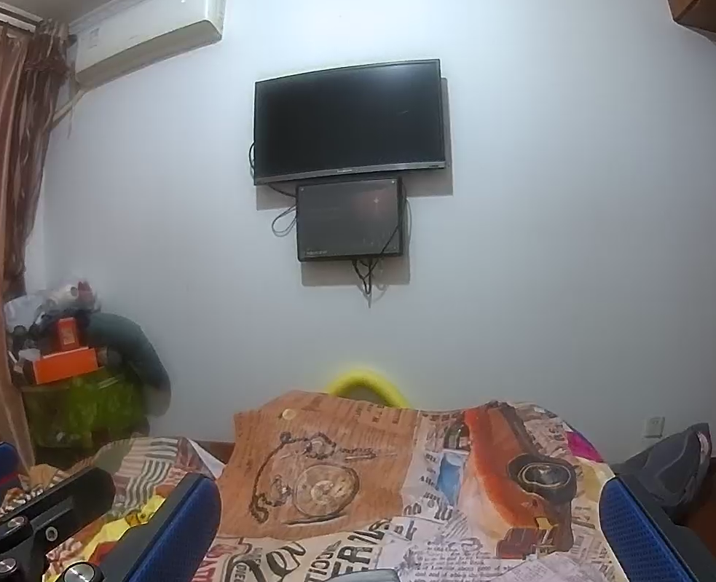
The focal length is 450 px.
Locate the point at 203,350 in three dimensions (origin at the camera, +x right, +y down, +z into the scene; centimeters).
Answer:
(-66.6, 24.0, 184.5)

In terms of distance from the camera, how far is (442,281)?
5.376ft

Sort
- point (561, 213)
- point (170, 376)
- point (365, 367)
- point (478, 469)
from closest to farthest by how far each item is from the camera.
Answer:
point (478, 469) < point (561, 213) < point (365, 367) < point (170, 376)

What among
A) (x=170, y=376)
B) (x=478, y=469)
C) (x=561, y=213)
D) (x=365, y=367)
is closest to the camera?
(x=478, y=469)

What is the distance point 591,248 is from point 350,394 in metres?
1.082

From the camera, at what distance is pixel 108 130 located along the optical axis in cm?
190.0

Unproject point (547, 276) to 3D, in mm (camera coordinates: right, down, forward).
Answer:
(692, -67, 1559)

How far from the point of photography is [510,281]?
5.210ft

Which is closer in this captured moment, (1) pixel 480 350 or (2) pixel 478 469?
(2) pixel 478 469

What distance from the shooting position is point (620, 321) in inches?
59.49

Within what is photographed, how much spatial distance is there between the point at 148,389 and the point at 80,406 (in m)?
0.446

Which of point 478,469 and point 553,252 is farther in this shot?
point 553,252

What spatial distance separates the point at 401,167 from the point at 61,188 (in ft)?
5.822

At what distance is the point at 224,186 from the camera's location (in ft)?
5.855

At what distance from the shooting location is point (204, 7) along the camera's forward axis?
5.325 feet

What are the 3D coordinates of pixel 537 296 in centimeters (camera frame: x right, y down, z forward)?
(66.0, 1.0, 157.1)

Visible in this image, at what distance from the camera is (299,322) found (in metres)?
1.756

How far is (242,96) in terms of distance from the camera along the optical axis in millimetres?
1752

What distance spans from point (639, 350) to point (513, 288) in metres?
0.575

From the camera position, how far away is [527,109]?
1.530m

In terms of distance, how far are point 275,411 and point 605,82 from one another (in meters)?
1.668

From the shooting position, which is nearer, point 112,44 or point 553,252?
point 553,252

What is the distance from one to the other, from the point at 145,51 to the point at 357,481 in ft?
6.863
